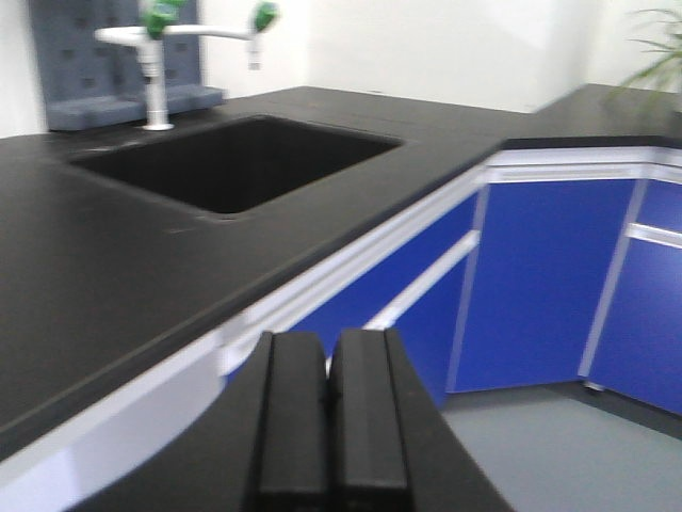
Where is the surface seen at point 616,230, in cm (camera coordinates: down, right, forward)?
(-0.2, 69.0, 127.4)

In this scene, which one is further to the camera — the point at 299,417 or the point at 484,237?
the point at 484,237

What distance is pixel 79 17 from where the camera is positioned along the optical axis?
101.8 cm

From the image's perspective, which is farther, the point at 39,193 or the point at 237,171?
the point at 237,171

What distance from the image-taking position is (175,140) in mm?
1048

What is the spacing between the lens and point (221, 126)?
113.9 centimetres

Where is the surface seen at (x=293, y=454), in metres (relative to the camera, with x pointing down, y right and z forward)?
(0.035, -0.005, 0.083)

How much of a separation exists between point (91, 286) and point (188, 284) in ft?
0.29

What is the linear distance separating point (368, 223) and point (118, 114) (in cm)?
62.6

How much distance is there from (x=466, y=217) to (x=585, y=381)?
0.77m

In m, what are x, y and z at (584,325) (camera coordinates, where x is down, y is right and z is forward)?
(0.246, 0.670, 1.391)

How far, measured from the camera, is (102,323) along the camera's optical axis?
0.44 metres

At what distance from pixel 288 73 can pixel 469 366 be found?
3.206 feet

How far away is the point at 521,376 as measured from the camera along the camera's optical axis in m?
1.43

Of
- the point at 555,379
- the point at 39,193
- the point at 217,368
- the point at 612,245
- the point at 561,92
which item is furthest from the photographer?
the point at 561,92

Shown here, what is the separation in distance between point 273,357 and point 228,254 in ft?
1.52

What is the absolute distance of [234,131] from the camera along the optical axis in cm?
117.6

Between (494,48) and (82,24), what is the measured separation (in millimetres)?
947

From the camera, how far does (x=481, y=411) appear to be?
1456 millimetres

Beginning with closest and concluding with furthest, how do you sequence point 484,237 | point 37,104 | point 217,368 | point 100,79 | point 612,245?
point 217,368 → point 37,104 → point 100,79 → point 484,237 → point 612,245

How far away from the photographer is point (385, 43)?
1486mm

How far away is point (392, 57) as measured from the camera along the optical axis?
1.49 m

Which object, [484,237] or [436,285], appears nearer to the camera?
[436,285]
